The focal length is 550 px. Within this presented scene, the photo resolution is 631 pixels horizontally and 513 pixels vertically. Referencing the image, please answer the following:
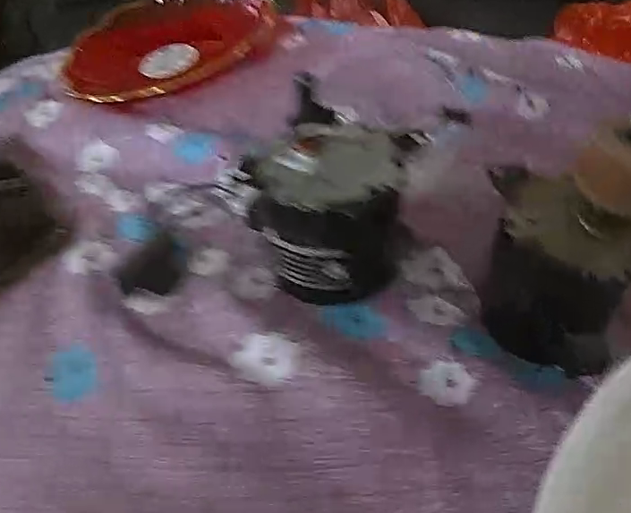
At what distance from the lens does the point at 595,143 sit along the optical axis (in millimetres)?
160

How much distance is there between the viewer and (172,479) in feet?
0.582

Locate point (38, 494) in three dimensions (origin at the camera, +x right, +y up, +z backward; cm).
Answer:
(-11.1, -7.9, -17.7)

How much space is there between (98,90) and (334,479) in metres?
0.325

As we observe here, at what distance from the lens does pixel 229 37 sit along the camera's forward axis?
1.307 ft

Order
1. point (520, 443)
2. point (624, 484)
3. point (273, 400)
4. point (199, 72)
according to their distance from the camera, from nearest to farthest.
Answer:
point (624, 484)
point (520, 443)
point (273, 400)
point (199, 72)

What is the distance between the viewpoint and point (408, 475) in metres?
0.171

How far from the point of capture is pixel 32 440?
0.193 m

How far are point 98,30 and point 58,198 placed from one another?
0.620ft

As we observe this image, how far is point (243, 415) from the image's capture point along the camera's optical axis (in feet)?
0.634

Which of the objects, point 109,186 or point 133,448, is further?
point 109,186

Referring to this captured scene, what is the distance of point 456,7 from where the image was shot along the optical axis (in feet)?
3.480

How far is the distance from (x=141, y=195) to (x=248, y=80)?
118mm

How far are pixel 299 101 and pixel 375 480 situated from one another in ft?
0.451

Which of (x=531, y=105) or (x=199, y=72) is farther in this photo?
(x=199, y=72)

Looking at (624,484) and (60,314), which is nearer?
(624,484)

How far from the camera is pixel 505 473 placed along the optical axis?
0.167 m

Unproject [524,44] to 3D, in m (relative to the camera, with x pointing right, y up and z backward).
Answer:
(0.152, 0.177, -0.396)

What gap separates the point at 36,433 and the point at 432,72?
307 mm

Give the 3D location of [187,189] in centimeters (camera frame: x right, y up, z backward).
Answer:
(-6.8, 3.7, -28.4)

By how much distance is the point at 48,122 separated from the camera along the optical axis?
35.7 centimetres

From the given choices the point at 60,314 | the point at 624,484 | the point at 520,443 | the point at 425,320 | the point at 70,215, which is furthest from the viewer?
the point at 70,215

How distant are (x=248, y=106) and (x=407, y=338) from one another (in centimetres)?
19.2
